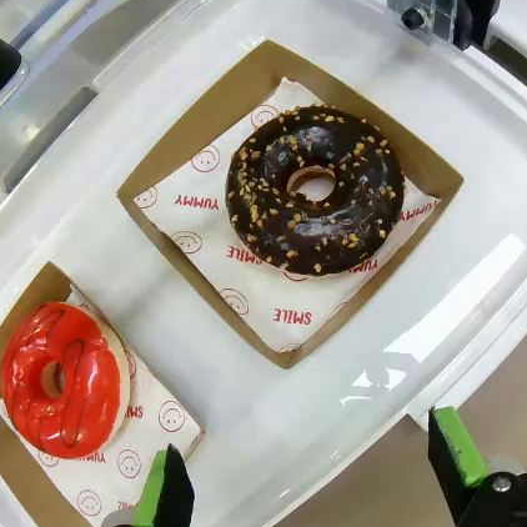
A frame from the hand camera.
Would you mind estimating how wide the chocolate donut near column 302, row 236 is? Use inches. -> 3.6 in
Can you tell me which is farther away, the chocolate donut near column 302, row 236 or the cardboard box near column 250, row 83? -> the cardboard box
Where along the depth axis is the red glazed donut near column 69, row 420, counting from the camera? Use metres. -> 0.232 m
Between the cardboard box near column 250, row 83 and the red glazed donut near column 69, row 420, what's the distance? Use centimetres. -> 22.4 cm
